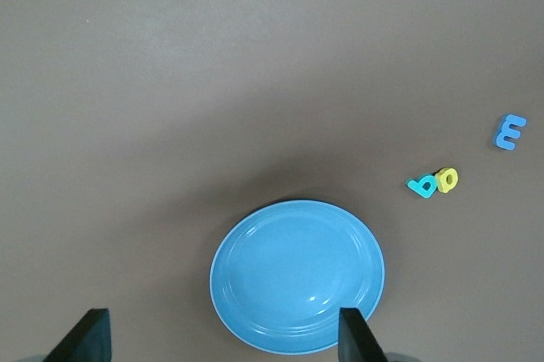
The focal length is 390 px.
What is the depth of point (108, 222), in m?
0.43
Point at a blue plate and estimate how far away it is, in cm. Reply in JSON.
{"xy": [301, 260], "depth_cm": 44.9}
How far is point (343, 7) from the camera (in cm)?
38.0
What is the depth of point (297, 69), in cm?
39.4
